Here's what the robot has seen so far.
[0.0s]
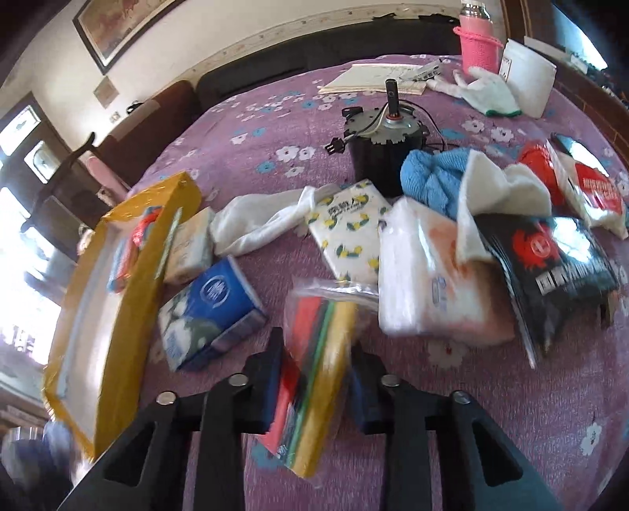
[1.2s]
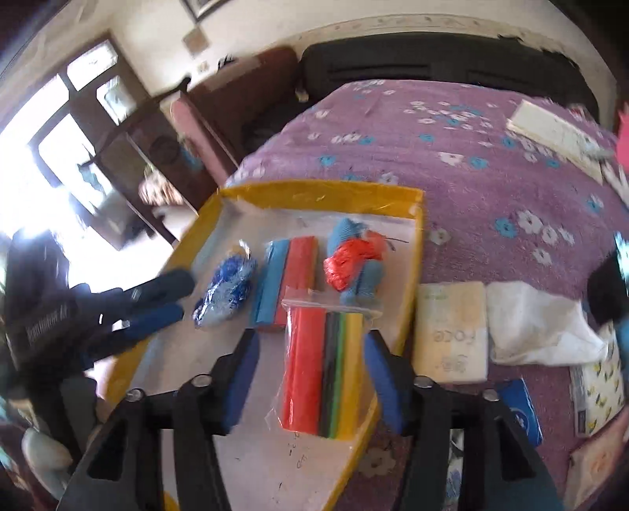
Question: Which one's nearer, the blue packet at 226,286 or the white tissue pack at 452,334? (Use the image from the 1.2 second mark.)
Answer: white tissue pack

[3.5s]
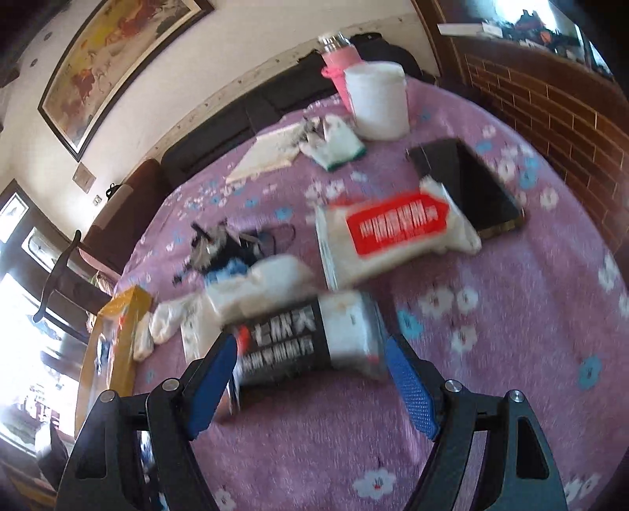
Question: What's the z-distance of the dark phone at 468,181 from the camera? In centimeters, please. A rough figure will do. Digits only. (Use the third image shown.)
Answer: 19

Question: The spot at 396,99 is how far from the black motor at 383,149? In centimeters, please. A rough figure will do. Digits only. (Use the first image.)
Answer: 4

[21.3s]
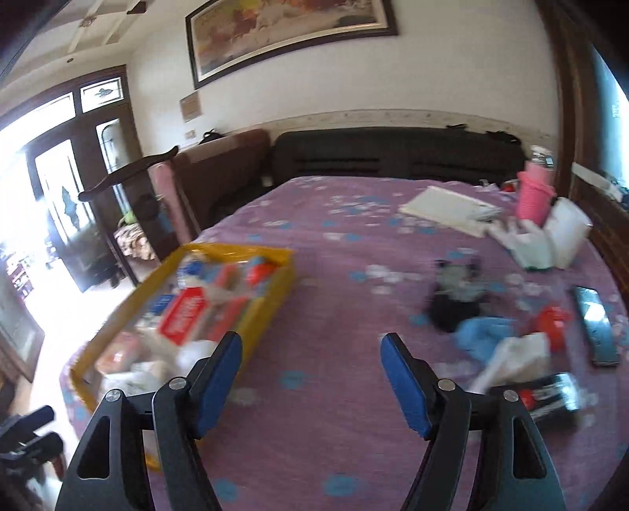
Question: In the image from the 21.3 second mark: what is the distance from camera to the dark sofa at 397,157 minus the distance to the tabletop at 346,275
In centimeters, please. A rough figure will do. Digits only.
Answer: 97

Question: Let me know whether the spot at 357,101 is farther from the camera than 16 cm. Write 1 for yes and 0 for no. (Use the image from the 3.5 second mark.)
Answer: 1

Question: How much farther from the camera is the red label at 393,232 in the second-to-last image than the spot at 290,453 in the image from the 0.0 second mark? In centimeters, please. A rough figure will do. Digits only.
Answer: 7

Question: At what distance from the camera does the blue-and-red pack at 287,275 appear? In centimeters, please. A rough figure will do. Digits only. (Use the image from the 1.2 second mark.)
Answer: 19

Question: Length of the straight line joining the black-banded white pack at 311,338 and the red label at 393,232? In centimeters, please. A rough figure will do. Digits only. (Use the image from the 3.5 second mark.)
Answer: 9

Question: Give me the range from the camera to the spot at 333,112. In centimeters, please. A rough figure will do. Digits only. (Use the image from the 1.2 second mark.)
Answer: 38

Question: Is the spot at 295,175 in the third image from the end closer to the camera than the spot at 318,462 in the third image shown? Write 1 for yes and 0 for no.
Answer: 0

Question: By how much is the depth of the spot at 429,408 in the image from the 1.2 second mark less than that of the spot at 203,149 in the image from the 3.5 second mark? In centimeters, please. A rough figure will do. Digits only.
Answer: 131

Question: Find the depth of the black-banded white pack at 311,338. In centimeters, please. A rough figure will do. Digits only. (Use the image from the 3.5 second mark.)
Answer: 14

